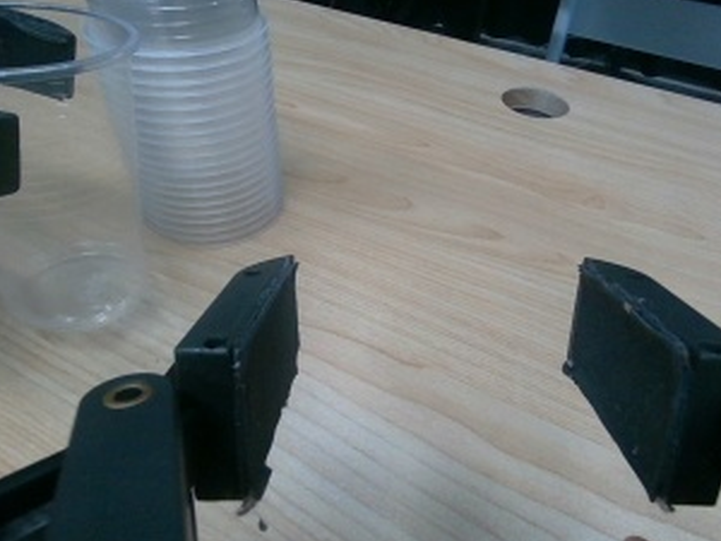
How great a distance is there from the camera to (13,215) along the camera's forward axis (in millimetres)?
163

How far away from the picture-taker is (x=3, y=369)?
0.651ft

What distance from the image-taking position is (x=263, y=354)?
80mm

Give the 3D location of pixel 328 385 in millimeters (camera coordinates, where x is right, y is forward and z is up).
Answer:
(-12, 197, -43)

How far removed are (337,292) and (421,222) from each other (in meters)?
0.07

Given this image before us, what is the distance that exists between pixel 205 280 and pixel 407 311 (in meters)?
0.09

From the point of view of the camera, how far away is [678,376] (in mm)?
67

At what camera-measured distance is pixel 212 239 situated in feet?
0.81

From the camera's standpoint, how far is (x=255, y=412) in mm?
76

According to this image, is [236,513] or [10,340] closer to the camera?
[236,513]

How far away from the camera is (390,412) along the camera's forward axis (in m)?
0.19

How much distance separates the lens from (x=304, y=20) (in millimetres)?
483

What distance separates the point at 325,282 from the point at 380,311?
1.17 inches

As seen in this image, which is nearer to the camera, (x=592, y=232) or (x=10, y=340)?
(x=10, y=340)

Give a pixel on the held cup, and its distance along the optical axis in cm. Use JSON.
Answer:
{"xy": [44, 167], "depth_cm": 15.8}

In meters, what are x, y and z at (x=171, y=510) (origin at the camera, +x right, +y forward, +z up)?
(-0.018, 0.050, -0.023)

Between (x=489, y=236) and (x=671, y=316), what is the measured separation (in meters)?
0.19
